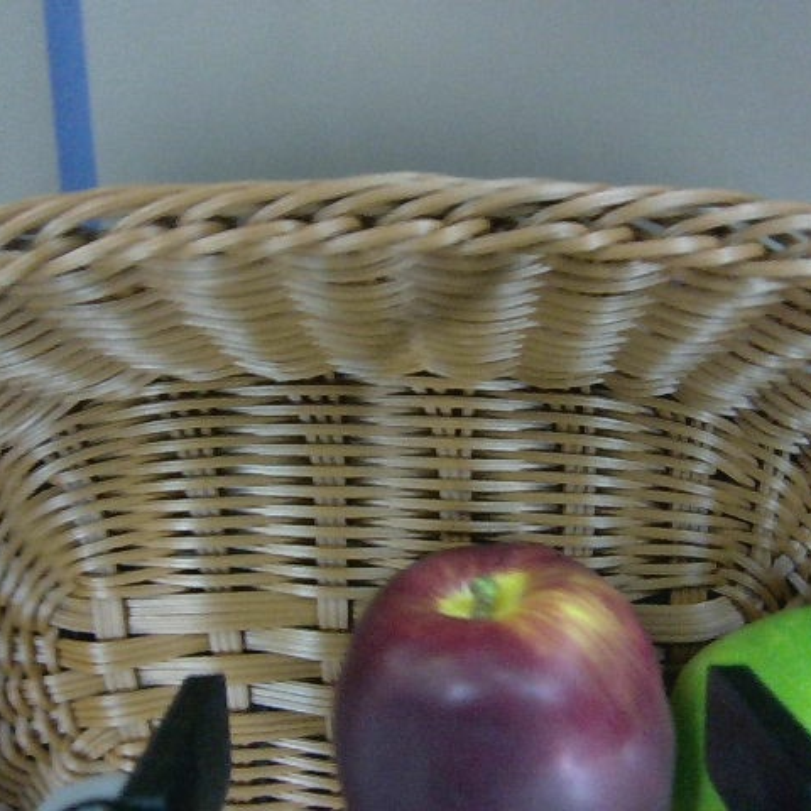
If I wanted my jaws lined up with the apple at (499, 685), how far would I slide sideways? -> right: 0.8 centimeters
